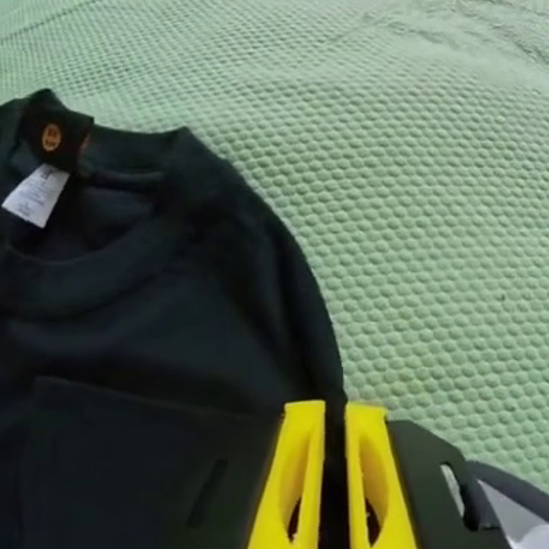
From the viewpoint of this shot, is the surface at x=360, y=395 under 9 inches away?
yes
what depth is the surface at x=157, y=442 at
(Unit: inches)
6.5 inches
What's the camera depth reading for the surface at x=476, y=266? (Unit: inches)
7.0 inches
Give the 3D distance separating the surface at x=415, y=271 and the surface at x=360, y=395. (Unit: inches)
2.6 inches
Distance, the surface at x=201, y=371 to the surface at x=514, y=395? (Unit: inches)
5.7 inches
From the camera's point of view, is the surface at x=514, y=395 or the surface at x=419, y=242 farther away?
the surface at x=419, y=242
